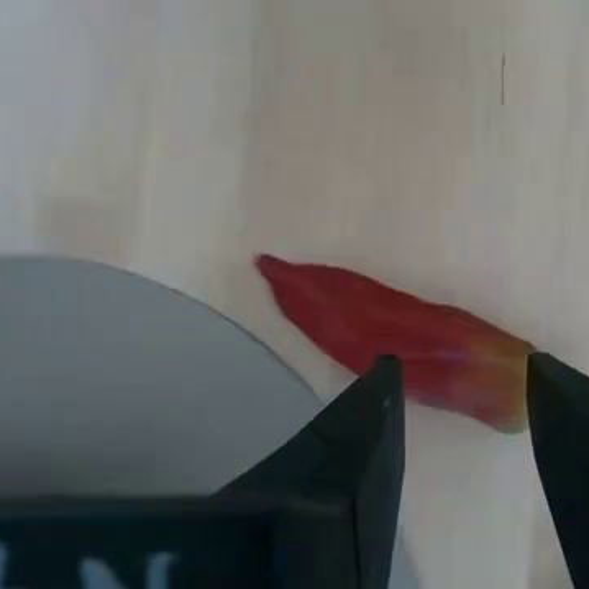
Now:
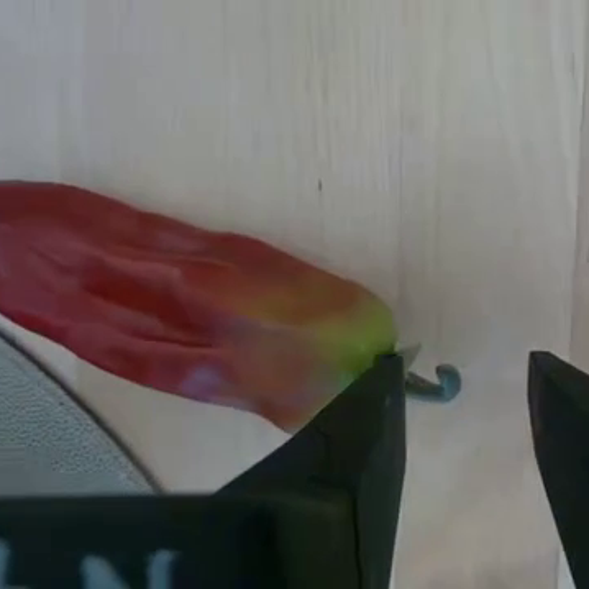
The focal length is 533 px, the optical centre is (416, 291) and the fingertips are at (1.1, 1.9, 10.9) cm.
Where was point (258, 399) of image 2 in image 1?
[474, 407]
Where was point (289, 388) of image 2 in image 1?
[491, 400]
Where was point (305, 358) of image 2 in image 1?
[498, 383]
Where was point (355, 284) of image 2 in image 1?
[520, 339]
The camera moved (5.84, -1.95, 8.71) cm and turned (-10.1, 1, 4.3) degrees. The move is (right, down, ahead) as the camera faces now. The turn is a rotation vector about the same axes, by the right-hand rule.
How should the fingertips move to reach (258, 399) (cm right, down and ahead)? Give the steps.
Same point in image 1: (474, 407)
Lens distortion: small
With the camera's turn undone = (474, 407) rotated by (10.1, -1, -4.3) degrees = (468, 307)
Parallax in x = 468 − 258 = 210 px
Pixels from centre = 468 − 416 = 52 px
Depth = (focal length × move right − pixels from centre × move ahead) ÷ parallax = (533 × 5.84 − 52 × 8.71) ÷ 210 = (3112.72 − 452.92) ÷ 210 = 2659.8 ÷ 210 = 12.7 cm
Right of the camera = (x − centre x) × depth ÷ focal length = (258 − 416) × 12.7 ÷ 533 = -3.8 cm
Down from the camera = (y − centre y) × depth ÷ focal length = (399 − 291) × 12.7 ÷ 533 = 2.6 cm
Offset = (right, down, depth) − fingertips = (-3.8, 2.6, 12.7) − (1.1, 1.9, 10.9) = (-4.9, 0.7, 1.8) cm
Would the fingertips close on that exact spot? maybe
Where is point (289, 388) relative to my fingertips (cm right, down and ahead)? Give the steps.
Same point in image 1: (491, 400)
Lens distortion: small
With the camera's turn undone = (491, 400) rotated by (10.1, -1, -4.3) degrees = (484, 299)
Parallax in x = 484 − 289 = 195 px
Pixels from centre = 484 − 416 = 68 px
Depth = (focal length × move right − pixels from centre × move ahead) ÷ parallax = (533 × 5.84 − 68 × 8.71) ÷ 195 = (3112.72 − 592.28) ÷ 195 = 2520.44 ÷ 195 = 12.9 cm
Right of the camera = (x − centre x) × depth ÷ focal length = (289 − 416) × 12.9 ÷ 533 = -3.1 cm
Down from the camera = (y − centre y) × depth ÷ focal length = (388 − 291) × 12.9 ÷ 533 = 2.3 cm
Offset = (right, down, depth) − fingertips = (-3.1, 2.3, 12.9) − (1.1, 1.9, 10.9) = (-4.2, 0.4, 2.0) cm
Would the fingertips close on that exact spot? no
